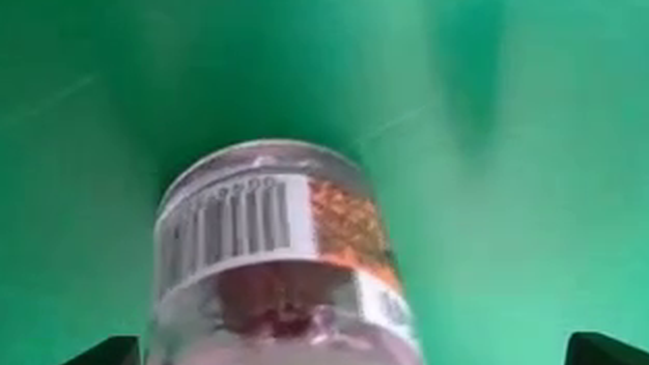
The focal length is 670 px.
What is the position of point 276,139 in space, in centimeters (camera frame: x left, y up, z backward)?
(0.8, 0.7, -11.8)

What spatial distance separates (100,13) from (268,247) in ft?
0.14

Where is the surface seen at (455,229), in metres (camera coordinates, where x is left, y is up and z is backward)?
(-0.026, -0.010, -0.137)

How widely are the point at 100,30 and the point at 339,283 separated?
0.05 meters

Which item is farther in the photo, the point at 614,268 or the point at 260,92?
the point at 614,268

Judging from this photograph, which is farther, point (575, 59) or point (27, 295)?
point (27, 295)

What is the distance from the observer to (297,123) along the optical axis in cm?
11.7

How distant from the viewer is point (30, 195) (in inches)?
4.75

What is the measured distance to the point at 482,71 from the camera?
11.4cm

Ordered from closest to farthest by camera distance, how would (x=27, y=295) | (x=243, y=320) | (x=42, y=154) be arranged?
1. (x=243, y=320)
2. (x=42, y=154)
3. (x=27, y=295)

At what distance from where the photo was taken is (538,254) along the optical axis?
145mm

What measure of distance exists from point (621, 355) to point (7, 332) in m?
0.12

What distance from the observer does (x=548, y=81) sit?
0.385ft

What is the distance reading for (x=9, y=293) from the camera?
13.5cm

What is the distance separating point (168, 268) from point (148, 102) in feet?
0.09

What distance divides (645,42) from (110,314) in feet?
0.38

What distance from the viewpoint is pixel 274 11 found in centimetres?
10.4

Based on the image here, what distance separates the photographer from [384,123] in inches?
4.68

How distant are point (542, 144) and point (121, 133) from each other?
0.07 metres

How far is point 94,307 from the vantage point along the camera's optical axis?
0.14 m

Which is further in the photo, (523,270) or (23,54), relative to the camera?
(523,270)

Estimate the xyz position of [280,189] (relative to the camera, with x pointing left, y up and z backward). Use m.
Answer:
(0.007, -0.001, -0.107)

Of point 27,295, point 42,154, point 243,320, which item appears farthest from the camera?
point 27,295
